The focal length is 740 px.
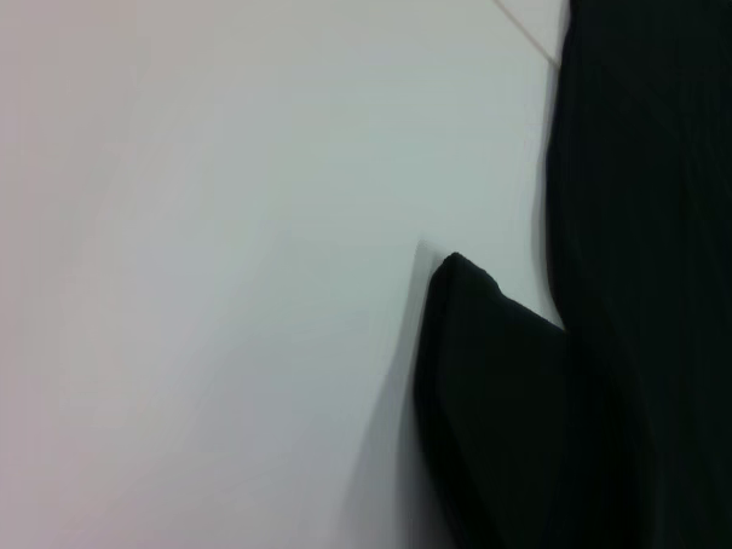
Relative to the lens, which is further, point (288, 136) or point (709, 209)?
point (709, 209)

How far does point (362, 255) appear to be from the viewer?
217mm

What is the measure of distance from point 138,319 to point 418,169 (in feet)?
0.396

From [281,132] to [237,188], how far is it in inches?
1.07

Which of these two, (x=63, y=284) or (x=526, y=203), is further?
(x=526, y=203)

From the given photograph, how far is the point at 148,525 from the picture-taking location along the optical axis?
14.7 centimetres

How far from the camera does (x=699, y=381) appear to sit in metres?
0.330

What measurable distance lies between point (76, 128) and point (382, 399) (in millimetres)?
103

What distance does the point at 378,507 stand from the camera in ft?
0.617

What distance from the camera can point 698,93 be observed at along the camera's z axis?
1.474 ft

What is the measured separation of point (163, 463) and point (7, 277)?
0.160ft

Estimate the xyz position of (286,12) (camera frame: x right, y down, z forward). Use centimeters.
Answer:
(-2.5, -8.2, 23.2)

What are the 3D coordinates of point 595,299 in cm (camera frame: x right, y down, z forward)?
(9.0, 1.0, 29.0)

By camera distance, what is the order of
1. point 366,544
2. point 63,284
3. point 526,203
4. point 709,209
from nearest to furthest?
point 63,284 → point 366,544 → point 526,203 → point 709,209

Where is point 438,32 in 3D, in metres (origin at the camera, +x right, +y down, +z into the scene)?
(0.028, -0.095, 0.290)

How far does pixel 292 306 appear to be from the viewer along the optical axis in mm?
192

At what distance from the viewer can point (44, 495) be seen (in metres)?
0.136

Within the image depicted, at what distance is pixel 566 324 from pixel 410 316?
7.9cm

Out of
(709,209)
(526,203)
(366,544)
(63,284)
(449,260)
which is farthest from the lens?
(709,209)

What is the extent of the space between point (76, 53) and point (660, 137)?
0.309 metres

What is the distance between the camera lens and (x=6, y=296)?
0.144 metres

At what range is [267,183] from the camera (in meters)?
0.201

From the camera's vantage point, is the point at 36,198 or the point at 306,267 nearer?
the point at 36,198
